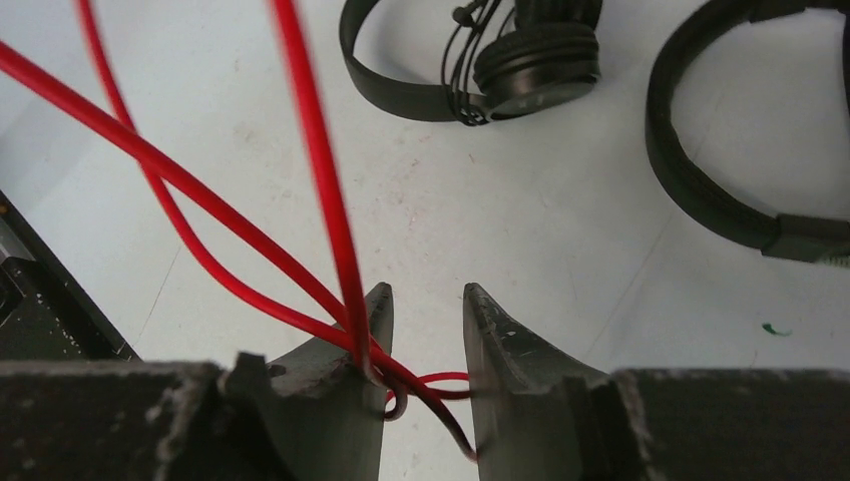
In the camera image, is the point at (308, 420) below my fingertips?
Yes.
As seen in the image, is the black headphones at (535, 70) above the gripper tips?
Yes.
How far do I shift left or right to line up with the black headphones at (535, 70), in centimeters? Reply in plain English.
The left-right offset of the black headphones at (535, 70) with respect to the end effector is 5.5 centimeters to the right.
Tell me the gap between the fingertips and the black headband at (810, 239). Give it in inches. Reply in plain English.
Distance from the claw tips to the black headband at (810, 239) is estimated at 6.9 inches.
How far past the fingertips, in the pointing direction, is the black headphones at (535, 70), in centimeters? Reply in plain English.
The remaining forward travel before the fingers are even with the black headphones at (535, 70) is 12.5 centimeters.
